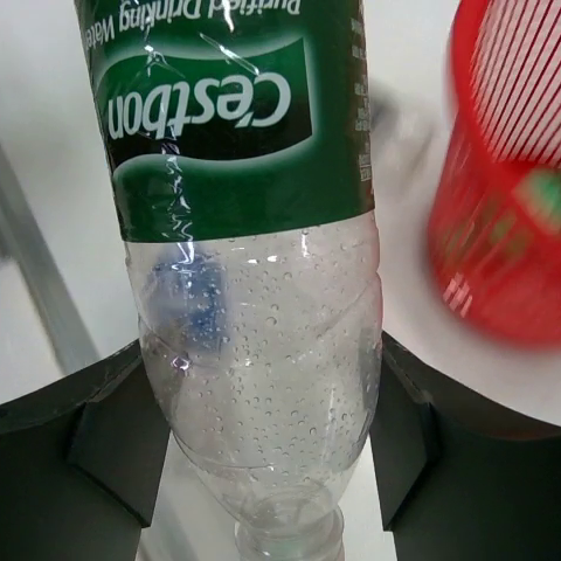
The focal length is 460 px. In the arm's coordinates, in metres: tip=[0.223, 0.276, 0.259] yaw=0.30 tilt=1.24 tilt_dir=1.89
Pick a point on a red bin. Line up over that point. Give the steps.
Red bin: pixel (560, 78)
Spot straight below the gripper: (272, 338)
Error right in the image ≈ 0.214 m
Error up in the image ≈ 0.248 m
Image right, in the arm's axes = (cos(yaw), sin(yaw)) = (cos(0.30), sin(0.30)) = (0.955, 0.296)
Image up, in the arm's axes = (-sin(yaw), cos(yaw)) = (-0.296, 0.955)
Move = error right * image right + error up * image up = 0.214 * (0.955, 0.296) + 0.248 * (-0.296, 0.955) = (0.131, 0.300) m
Target = tip + move = (0.223, 0.276) + (0.131, 0.300) = (0.354, 0.576) m
Length of the move = sqrt(0.131^2 + 0.300^2) = 0.327 m
Lined up already (within 0.02 m)? 0.327 >= 0.02, so no
